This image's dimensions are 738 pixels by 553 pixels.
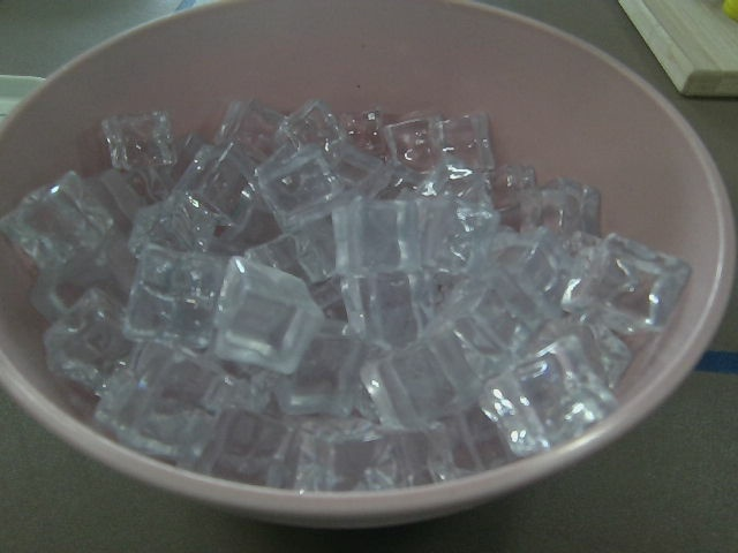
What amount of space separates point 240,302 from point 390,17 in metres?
0.136

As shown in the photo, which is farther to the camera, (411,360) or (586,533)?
(586,533)

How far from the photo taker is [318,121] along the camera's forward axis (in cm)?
21.1

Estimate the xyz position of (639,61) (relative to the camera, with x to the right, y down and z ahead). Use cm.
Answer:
(18.9, -15.3, 37.4)

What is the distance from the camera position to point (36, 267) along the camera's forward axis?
0.141m

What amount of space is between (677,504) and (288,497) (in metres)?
0.156

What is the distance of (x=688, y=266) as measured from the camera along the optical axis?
0.438 ft

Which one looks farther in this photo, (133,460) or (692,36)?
(692,36)

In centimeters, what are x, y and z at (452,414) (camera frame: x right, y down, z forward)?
(2.0, 3.2, 12.9)

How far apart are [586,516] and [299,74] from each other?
0.194m

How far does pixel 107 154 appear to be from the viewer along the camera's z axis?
0.180 m

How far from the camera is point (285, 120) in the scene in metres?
0.209

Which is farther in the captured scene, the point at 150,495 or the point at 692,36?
the point at 692,36

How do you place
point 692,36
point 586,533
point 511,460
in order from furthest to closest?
point 692,36
point 586,533
point 511,460

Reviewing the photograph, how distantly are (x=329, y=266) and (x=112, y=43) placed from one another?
104 mm

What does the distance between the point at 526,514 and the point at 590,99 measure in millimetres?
140

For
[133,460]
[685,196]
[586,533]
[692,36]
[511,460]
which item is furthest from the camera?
[692,36]

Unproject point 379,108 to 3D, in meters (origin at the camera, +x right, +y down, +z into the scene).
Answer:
(0.004, -0.071, 0.224)

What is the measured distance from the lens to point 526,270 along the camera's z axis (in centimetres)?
15.1

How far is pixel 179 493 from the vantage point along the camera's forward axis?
9.0 centimetres

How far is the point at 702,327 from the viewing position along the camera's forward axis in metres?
0.114

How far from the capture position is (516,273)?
0.150m

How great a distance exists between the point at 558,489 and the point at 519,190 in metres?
0.107
